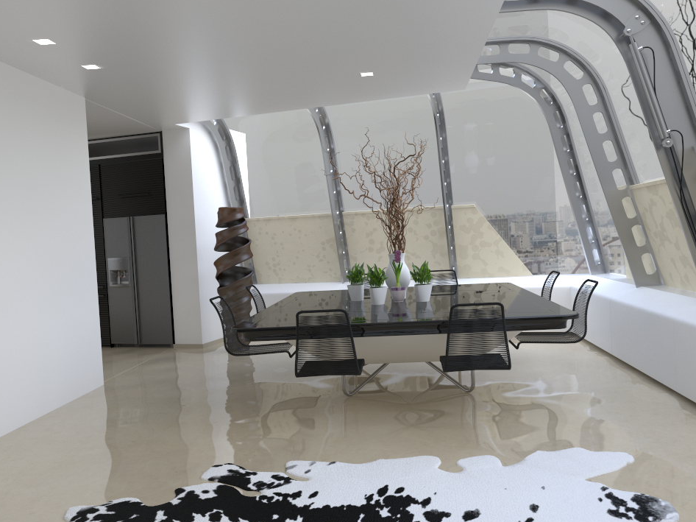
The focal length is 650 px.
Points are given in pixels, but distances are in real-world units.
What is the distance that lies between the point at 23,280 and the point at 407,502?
148 inches

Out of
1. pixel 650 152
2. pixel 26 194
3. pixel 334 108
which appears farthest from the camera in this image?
pixel 334 108

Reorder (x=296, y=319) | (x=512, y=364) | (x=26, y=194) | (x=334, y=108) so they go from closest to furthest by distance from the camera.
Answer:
(x=296, y=319)
(x=26, y=194)
(x=512, y=364)
(x=334, y=108)

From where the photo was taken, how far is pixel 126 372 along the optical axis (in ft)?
23.9

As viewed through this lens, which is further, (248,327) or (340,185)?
(340,185)

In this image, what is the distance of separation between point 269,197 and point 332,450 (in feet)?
19.1

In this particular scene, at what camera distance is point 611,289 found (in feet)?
22.5

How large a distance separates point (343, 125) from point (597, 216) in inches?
137

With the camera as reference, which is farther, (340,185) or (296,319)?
(340,185)

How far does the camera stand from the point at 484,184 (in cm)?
853

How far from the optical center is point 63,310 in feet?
19.6

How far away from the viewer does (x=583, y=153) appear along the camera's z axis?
25.2 feet

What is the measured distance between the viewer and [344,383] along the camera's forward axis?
18.2 feet

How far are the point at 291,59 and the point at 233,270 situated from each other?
364 cm

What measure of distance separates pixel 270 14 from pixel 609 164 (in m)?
3.79

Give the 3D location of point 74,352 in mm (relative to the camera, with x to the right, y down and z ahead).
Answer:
(-2553, 852, 6126)

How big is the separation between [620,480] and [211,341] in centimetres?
633

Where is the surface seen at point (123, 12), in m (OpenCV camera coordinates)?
(-1.45, -1.61, 4.24)

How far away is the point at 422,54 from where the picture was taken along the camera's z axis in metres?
5.59

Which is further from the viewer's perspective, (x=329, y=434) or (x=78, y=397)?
(x=78, y=397)

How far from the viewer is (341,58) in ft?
18.3

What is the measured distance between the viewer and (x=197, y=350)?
27.9 ft

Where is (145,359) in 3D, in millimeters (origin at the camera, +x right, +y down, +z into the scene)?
(-2485, 1209, 8030)
